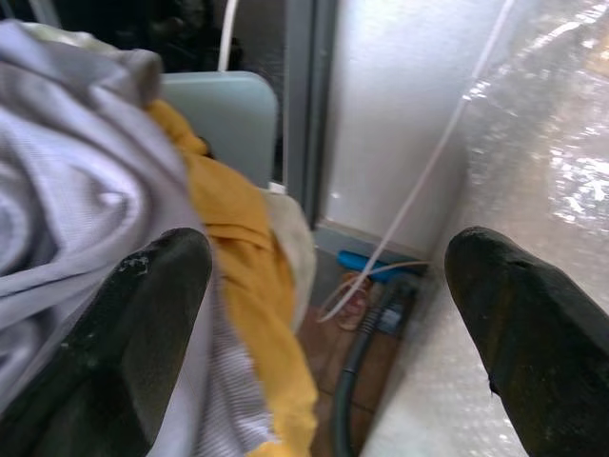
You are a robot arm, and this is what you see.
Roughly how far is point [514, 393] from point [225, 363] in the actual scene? 0.125 meters.
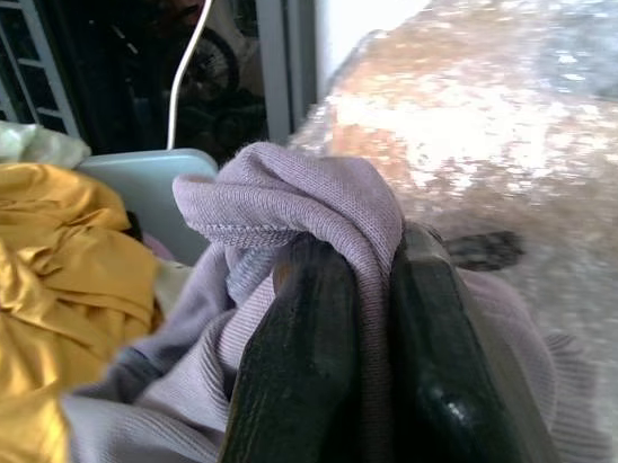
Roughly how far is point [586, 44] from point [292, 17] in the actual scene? 0.631 meters.
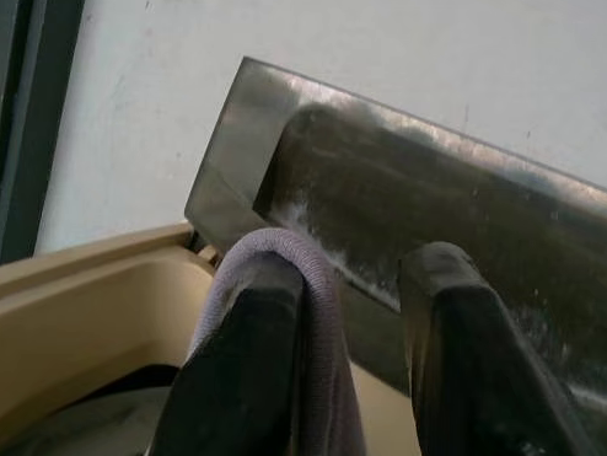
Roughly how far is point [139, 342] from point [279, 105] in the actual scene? 0.202 meters.
